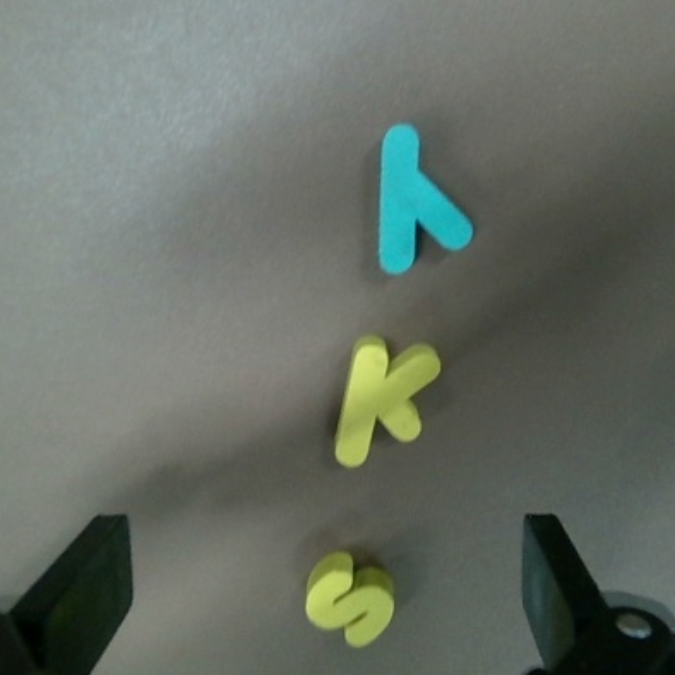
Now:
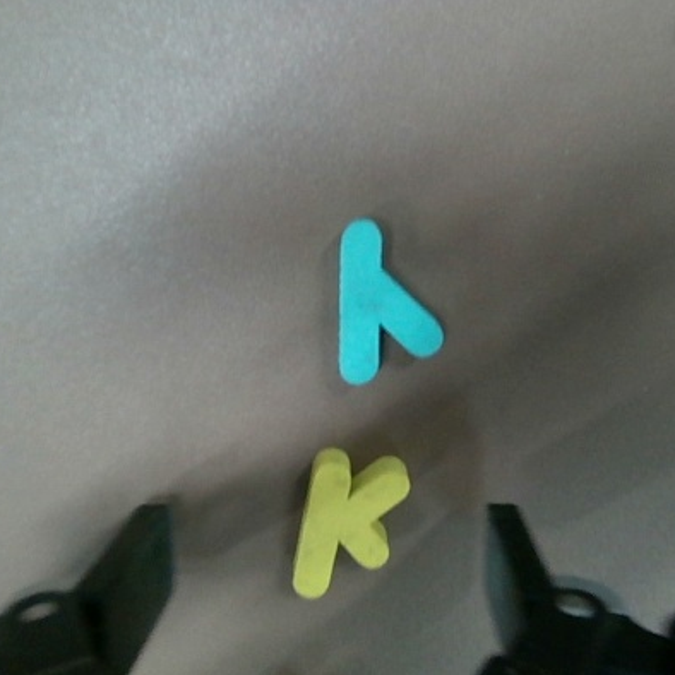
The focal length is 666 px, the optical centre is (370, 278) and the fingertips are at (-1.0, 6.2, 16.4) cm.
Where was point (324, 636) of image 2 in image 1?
[362, 503]
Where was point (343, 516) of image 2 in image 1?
[380, 393]
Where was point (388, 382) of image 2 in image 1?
[423, 273]
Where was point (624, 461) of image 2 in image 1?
[634, 354]
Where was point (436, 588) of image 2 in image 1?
[463, 462]
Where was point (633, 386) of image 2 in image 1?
[643, 285]
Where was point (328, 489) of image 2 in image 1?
[367, 368]
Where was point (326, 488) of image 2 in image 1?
[365, 367]
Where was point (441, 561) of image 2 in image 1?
[468, 439]
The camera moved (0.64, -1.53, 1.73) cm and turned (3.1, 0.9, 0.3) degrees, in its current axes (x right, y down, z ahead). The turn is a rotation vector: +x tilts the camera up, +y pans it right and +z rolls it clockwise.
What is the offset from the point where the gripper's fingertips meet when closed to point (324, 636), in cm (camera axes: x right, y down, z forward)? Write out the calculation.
In image 1: (362, 503)
Lens distortion: small
Without the rotation = (362, 503) rotated by (-3.1, -0.9, -0.3) degrees = (353, 544)
Parallax in y = 544 - 636 = -92 px
Pixels from centre = 544 - 278 = 266 px
Depth = (focal length * move down - pixels from centre * move ahead) / parallax = (666 * (-1.53) - 266 * 1.73) / (-92) = (-1018.98 - 460.18) / (-92) = -1479.16 / (-92) = 16.1 cm
Right of the camera = (x - centre x) * depth / focal length = (324 - 370) * 16.1 / 666 = -1.1 cm
Down from the camera = (y - centre y) * depth / focal length = (636 - 278) * 16.1 / 666 = 8.7 cm
From the fingertips = (right, down, depth) - fingertips = (-1.1, 8.7, 16.1) - (-1.0, 6.2, 16.4) = (-0.1, 2.5, -0.3) cm
Between the fingers? no
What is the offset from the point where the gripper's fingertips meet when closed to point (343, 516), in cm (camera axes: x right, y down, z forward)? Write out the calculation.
In image 1: (380, 393)
Lens distortion: small
Without the rotation = (380, 393) rotated by (-3.1, -0.9, -0.3) degrees = (370, 430)
Parallax in y = 430 - 516 = -86 px
Pixels from centre = 430 - 278 = 152 px
Depth = (focal length * move down - pixels from centre * move ahead) / parallax = (666 * (-1.53) - 152 * 1.73) / (-86) = (-1018.98 - 262.96) / (-86) = -1281.94 / (-86) = 14.9 cm
Right of the camera = (x - centre x) * depth / focal length = (343 - 370) * 14.9 / 666 = -0.6 cm
Down from the camera = (y - centre y) * depth / focal length = (516 - 278) * 14.9 / 666 = 5.3 cm
From the fingertips = (right, down, depth) - fingertips = (-0.6, 5.3, 14.9) - (-1.0, 6.2, 16.4) = (0.4, -0.9, -1.5) cm
Between the fingers? yes
